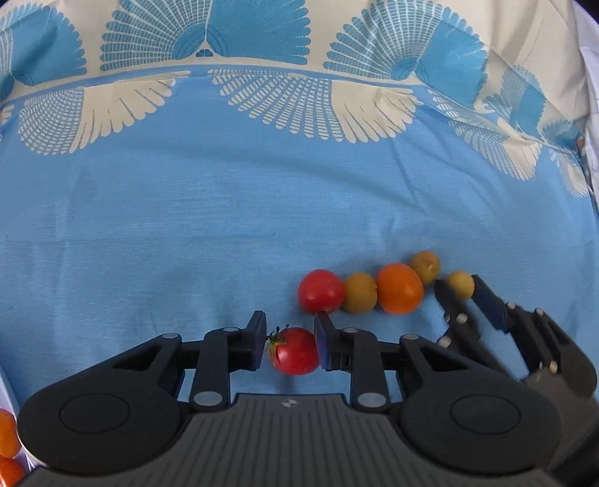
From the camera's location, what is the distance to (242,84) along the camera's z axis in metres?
0.271

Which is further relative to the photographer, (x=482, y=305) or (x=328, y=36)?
(x=328, y=36)

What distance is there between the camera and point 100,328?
151mm

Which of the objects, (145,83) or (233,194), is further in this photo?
(145,83)

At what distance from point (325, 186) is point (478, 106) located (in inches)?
14.16

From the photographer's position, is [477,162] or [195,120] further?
[477,162]

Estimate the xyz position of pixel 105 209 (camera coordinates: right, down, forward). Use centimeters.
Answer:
(-15.1, -3.3, 18.7)

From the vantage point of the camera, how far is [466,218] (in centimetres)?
24.0

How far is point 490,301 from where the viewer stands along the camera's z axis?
6.23 inches

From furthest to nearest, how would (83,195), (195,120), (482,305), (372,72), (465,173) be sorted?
1. (372,72)
2. (465,173)
3. (195,120)
4. (83,195)
5. (482,305)

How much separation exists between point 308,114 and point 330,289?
193mm

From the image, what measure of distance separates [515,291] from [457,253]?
0.282 feet

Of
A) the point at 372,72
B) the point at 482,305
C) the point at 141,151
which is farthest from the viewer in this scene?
the point at 372,72

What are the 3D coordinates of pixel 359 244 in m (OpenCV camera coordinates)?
(0.050, -0.005, 0.208)

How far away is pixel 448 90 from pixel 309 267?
369mm

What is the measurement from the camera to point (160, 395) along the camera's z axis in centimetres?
5.7

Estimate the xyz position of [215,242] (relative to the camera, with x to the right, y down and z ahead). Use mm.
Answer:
(-55, -6, 192)

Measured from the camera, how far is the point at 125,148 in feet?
0.705

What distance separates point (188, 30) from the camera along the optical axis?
23.8 centimetres

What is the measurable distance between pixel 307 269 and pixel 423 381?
0.439 feet

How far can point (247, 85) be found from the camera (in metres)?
0.272

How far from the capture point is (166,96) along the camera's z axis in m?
0.250

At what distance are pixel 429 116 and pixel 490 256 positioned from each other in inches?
7.69
